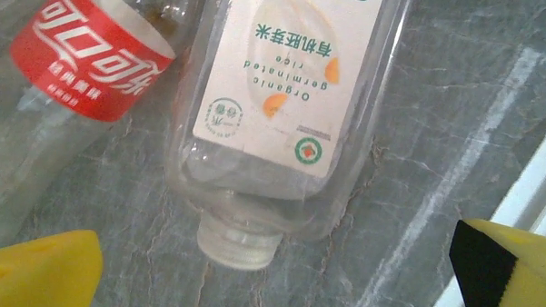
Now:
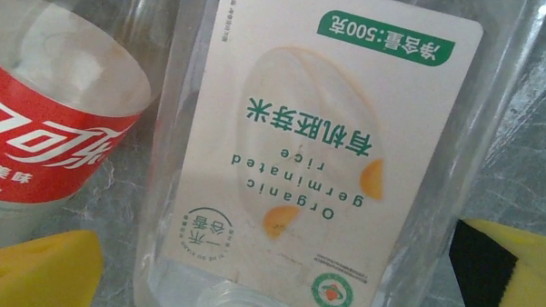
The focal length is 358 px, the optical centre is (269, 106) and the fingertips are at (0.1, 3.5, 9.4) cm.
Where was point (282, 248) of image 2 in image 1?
[275, 123]
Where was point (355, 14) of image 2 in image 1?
out of view
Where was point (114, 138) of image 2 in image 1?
[154, 75]
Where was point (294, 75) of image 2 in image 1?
[285, 9]
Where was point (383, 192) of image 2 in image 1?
[339, 78]
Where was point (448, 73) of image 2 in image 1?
[371, 4]
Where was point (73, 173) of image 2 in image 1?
[124, 97]
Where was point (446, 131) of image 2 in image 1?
[371, 38]
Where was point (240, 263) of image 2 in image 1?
[246, 137]
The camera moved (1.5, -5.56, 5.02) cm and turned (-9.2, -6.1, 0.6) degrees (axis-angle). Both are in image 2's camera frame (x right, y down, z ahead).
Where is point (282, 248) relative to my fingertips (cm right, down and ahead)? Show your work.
Same point in image 1: (275, 123)
Lens distortion: small
Corrected for the turn = (275, 123) rotated by (9.2, 6.1, -0.6) degrees = (313, 65)
Disparity in y = 65 - 248 = -183 px
Pixels from centre = 65 - 106 = -41 px
Depth = (focal length * move down - pixels from centre * move ahead) / disparity = (358 * (-5.56) - (-41) * 5.02) / (-183) = (-1990.48 - (-205.82)) / (-183) = -1784.66 / (-183) = 9.8 cm
Right of the camera = (x - centre x) * depth / focal length = (282 - 269) * 9.8 / 358 = 0.4 cm
Down from the camera = (y - centre y) * depth / focal length = (248 - 106) * 9.8 / 358 = 3.9 cm
Offset = (right, down, depth) - fingertips = (0.4, 3.9, 9.8) - (0.1, 3.5, 9.4) = (0.3, 0.4, 0.4) cm
Is that point where the fingertips would close? yes
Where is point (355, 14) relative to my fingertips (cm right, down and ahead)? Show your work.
Same point in image 1: out of view, so can't triangulate
Depth by eye: about 8.2 cm
Right of the camera = (x - centre x) * depth / focal length = (355 - 269) * 8.2 / 358 = 2.0 cm
Down from the camera = (y - centre y) * depth / focal length = (14 - 106) * 8.2 / 358 = -2.1 cm
Offset = (right, down, depth) - fingertips = (2.0, -2.1, 8.2) - (0.1, 3.5, 9.4) = (1.9, -5.6, -1.2) cm
Is that point where the fingertips would close? no
